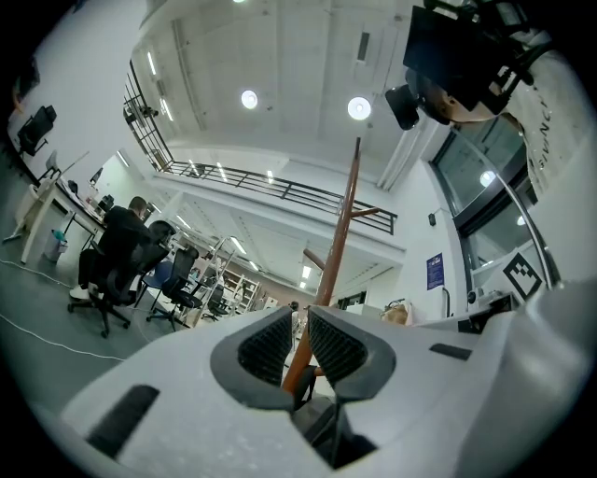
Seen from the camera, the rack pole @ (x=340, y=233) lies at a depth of 0.35 m.
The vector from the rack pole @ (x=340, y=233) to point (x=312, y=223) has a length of 2.37 m.
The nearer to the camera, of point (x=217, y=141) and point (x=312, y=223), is point (x=312, y=223).
